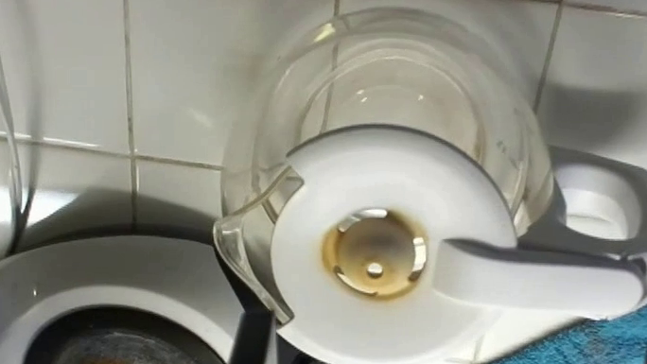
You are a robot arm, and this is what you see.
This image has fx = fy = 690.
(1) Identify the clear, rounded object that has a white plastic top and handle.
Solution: It is a glass coffee carafe.
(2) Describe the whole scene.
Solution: A glass coffee carafe with a white lid and handle is seen from above, in front of white tiles. The middle of its lid has brown stains. A white, rounded object with a dark circular center is partly visible at the lower left, and a bit of blue shows at the lower right.
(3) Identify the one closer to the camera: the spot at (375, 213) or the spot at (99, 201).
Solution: the spot at (375, 213)
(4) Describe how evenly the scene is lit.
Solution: The lighting is uneven, with bright patches and reflections in some places and dark shadows in others.
